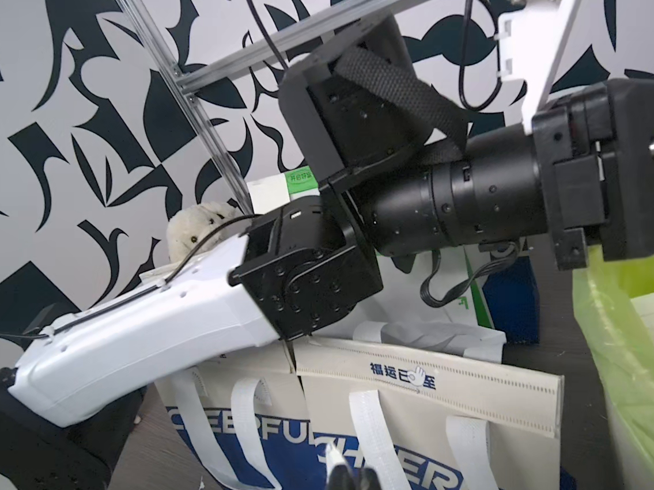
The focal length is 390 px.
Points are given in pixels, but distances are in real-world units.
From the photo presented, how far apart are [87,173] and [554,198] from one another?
904 mm

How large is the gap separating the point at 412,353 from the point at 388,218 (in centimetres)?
9.4

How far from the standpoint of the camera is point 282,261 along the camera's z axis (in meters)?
0.22

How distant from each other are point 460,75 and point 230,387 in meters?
0.57

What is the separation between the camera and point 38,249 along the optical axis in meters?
0.77

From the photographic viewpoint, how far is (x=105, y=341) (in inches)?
10.53

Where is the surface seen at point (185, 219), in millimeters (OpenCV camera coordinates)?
(-279, -45, 817)

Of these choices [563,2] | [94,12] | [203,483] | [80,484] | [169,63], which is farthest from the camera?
[169,63]

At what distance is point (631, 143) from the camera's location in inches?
5.11

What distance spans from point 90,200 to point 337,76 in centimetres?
82.4

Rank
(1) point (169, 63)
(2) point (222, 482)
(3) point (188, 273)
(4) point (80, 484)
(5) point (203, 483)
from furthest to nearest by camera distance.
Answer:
(1) point (169, 63) → (5) point (203, 483) → (2) point (222, 482) → (4) point (80, 484) → (3) point (188, 273)

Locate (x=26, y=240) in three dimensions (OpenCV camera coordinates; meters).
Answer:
(-0.535, -0.004, 0.760)

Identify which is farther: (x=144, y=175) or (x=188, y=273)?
(x=144, y=175)

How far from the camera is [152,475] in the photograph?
634mm

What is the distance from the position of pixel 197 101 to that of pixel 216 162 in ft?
0.48

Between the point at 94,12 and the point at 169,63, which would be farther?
the point at 169,63

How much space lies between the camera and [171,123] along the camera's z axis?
0.98m

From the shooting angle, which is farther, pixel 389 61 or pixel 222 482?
pixel 222 482

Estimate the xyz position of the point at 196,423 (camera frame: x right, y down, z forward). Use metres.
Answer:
(-0.126, 0.164, 0.388)

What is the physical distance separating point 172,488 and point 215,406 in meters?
0.30

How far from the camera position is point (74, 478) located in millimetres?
321

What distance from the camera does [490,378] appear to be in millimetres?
220

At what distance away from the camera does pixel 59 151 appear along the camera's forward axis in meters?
0.81
